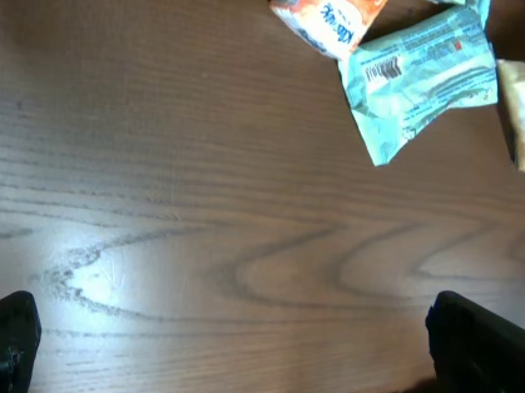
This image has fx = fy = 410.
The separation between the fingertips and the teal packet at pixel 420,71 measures 22.8 centimeters.
